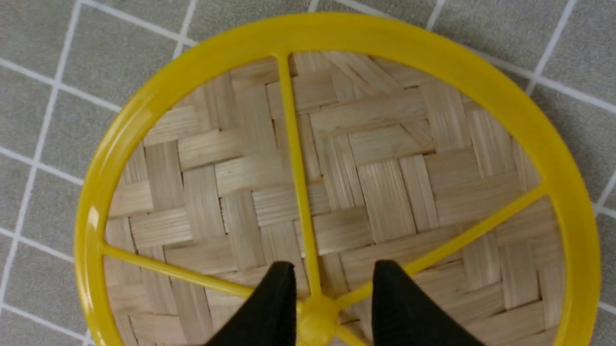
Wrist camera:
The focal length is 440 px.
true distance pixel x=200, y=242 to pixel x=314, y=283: 4.8 cm
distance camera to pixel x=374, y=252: 16.8 cm
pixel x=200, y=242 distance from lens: 17.6 cm
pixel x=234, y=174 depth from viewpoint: 17.0 cm
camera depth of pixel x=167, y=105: 17.6 cm
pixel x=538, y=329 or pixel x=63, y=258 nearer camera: Pixel x=538, y=329
